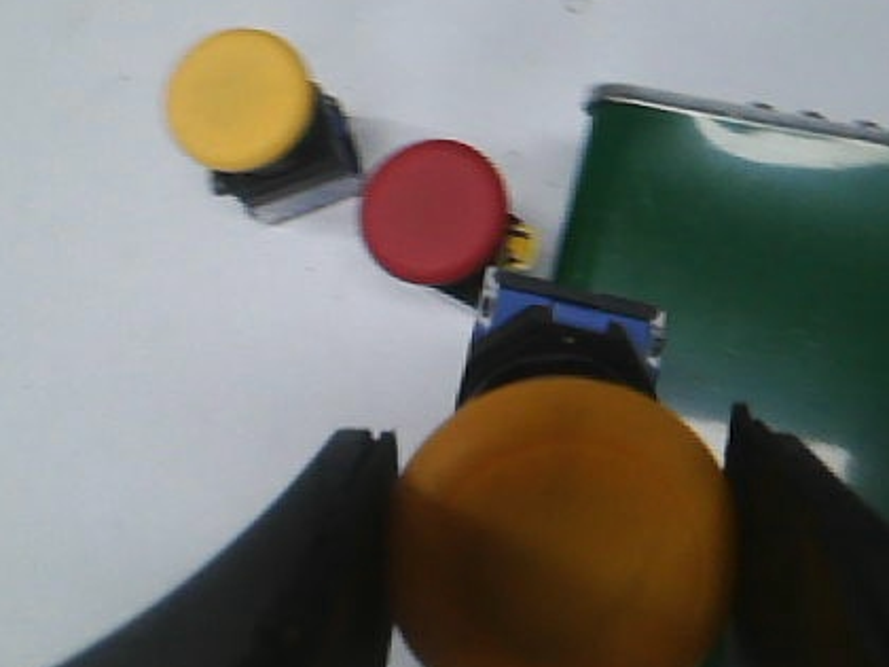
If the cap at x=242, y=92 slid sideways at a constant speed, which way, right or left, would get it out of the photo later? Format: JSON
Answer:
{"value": "right"}
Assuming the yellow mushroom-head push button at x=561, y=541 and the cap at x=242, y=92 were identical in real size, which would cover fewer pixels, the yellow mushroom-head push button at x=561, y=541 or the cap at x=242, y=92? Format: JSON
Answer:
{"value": "the cap"}
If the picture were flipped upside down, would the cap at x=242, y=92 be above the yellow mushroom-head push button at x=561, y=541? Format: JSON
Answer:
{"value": "no"}
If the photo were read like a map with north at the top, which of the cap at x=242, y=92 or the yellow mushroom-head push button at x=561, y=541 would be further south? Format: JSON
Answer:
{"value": "the yellow mushroom-head push button"}
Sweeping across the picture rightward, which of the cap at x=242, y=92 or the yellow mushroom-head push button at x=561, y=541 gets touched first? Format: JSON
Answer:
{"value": "the cap"}
